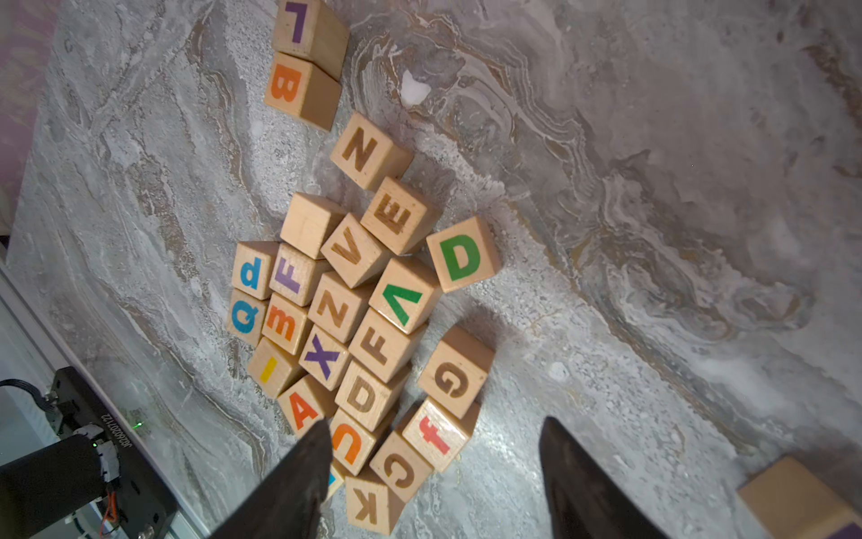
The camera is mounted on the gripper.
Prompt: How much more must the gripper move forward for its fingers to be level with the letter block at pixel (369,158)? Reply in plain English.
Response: The forward offset of the letter block at pixel (369,158) from the gripper's fingertips along the gripper's pointing direction is 4.3 in.

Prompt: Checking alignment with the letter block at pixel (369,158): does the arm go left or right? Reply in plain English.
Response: Compared with the jaws, the letter block at pixel (369,158) is off to the left.

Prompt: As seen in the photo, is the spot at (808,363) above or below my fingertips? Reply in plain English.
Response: The spot at (808,363) appears above the fingertips in the photo.

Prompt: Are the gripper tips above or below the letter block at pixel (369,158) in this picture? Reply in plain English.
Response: In the picture, the gripper tips are below the letter block at pixel (369,158).

